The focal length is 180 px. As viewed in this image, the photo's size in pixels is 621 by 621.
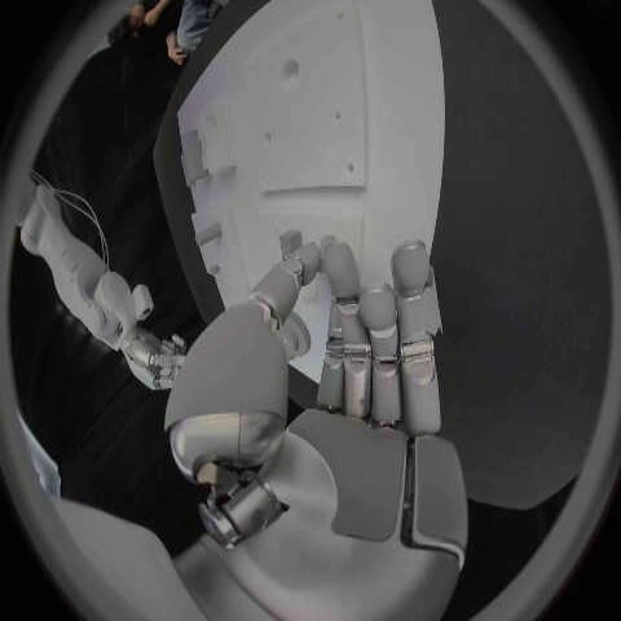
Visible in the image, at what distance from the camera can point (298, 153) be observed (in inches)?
4.89

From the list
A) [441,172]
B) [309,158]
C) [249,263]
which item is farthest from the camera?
[249,263]

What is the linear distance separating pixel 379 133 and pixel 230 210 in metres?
0.194

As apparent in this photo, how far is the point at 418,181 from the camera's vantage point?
97mm

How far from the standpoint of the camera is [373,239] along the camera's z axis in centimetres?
13.5

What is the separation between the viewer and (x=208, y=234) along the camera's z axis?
210 millimetres

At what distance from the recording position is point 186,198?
0.285 meters

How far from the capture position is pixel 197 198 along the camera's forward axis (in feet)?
0.816

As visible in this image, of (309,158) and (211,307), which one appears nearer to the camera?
(309,158)

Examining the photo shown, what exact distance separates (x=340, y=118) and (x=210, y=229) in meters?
0.200

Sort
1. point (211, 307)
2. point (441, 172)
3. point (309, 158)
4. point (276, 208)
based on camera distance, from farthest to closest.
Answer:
point (211, 307) > point (276, 208) > point (309, 158) > point (441, 172)

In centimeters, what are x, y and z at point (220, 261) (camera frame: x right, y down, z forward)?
(-15.8, -6.6, 27.0)

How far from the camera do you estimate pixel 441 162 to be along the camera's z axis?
0.083m

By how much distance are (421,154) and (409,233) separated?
0.156ft

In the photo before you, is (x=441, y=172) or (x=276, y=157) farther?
(x=276, y=157)

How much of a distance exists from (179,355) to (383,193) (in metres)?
0.418

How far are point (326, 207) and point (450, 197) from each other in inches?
3.88

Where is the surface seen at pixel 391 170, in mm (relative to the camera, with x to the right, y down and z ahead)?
(55, -80, 103)

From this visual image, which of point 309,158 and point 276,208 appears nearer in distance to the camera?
point 309,158

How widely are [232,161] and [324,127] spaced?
0.121 m

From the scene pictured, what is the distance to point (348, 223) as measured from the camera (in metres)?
0.128

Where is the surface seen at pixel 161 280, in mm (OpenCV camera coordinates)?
(-1058, -171, 939)

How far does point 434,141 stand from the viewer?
0.079 m
